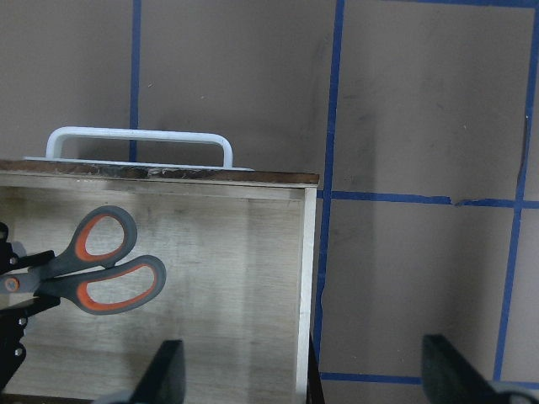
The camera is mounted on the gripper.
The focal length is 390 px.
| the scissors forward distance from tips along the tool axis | 138 mm |
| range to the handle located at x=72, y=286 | 298 mm |
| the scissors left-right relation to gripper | left |
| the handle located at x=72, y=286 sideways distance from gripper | left: 165 mm |
